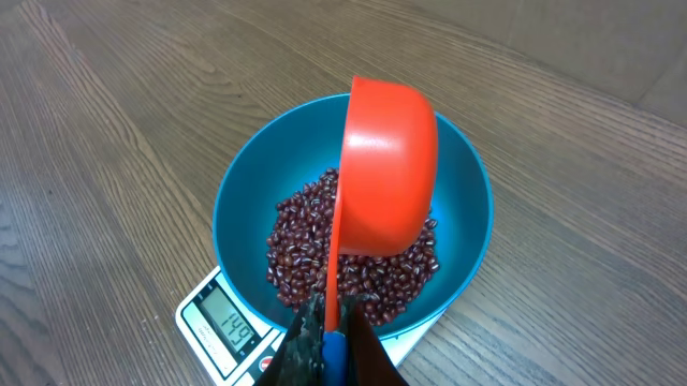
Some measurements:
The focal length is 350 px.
Compared with the fingertips, the white scale at x=234, y=342 sits off to the side by 3 inches left.
In the end effector frame, the vertical misalignment between the approach axis and the white scale at x=234, y=342 is 6 inches down.
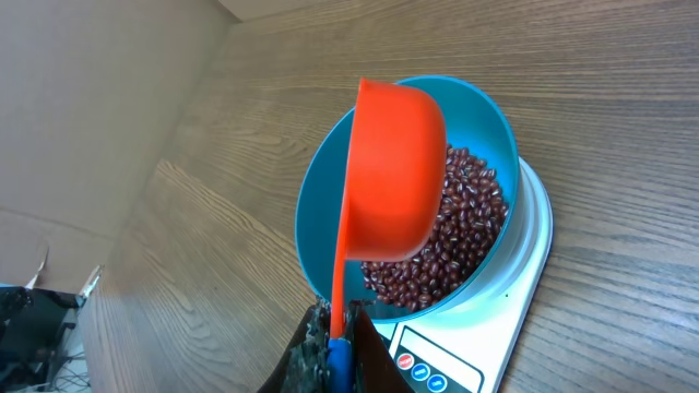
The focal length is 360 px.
Compared with the fingertips, the blue bowl at x=478, y=131 sits off to the side by 4 inches right.
In the end effector frame, the vertical misalignment between the approach axis and the white scale at x=450, y=347 is 5 inches down.
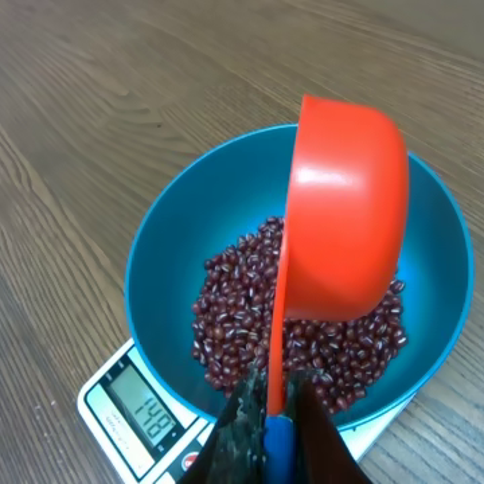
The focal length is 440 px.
Compared with the fingertips, the white scale at x=151, y=434 sits off to the side by 3 inches left.
In the end effector frame, the vertical misalignment between the approach axis and the display at x=145, y=409 is 5 inches down.
